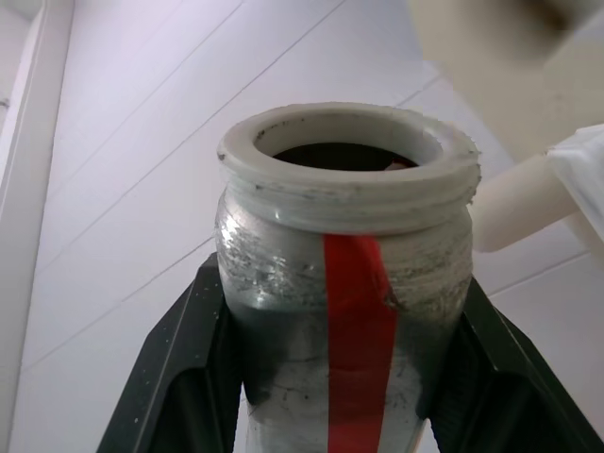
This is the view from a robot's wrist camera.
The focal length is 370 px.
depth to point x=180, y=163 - 88 centimetres
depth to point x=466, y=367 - 6 centimetres
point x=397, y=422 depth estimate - 7 centimetres
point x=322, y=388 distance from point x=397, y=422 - 2 centimetres
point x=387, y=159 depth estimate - 7 centimetres
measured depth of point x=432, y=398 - 7 centimetres
